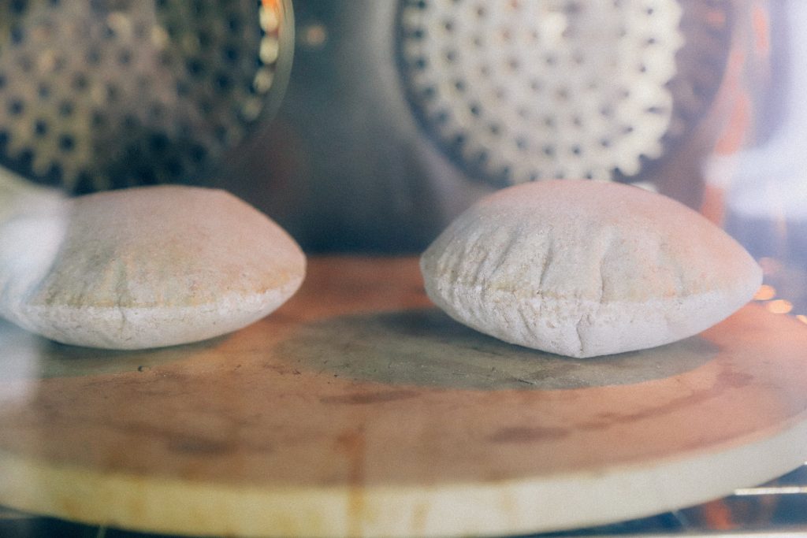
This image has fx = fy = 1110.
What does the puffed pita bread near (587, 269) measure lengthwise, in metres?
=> 0.145
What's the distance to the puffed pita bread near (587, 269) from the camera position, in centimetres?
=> 46.1
